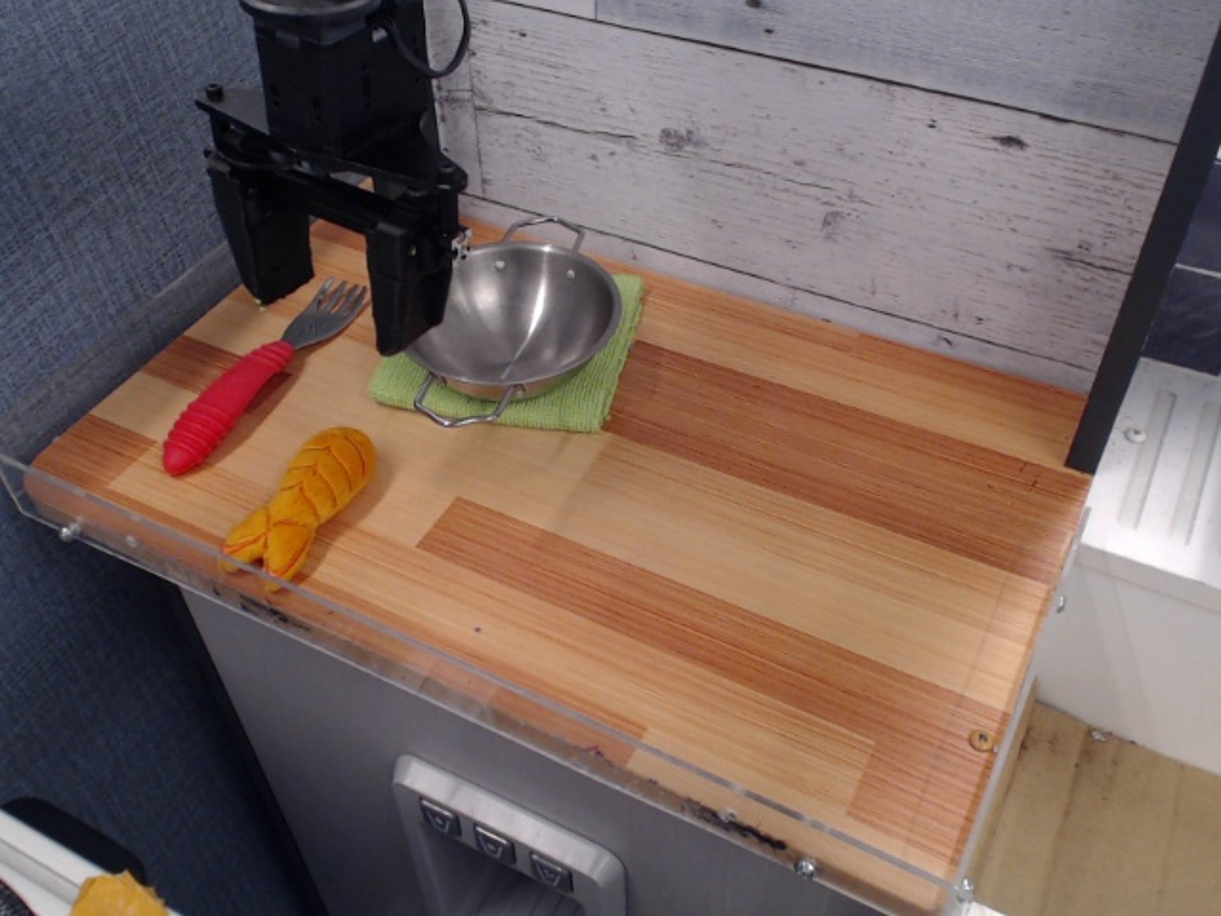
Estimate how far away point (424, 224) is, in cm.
34.7
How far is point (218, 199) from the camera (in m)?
0.376
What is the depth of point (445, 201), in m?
0.340
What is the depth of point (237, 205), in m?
0.372
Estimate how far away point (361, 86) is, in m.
0.339
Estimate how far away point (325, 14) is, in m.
0.312
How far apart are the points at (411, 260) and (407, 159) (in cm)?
3.0
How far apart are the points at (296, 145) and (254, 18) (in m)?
0.041
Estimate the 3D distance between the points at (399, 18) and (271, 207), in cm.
8.0
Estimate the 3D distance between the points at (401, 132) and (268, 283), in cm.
7.7
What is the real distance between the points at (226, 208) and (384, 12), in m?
0.087
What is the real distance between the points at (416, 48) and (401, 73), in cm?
0.9
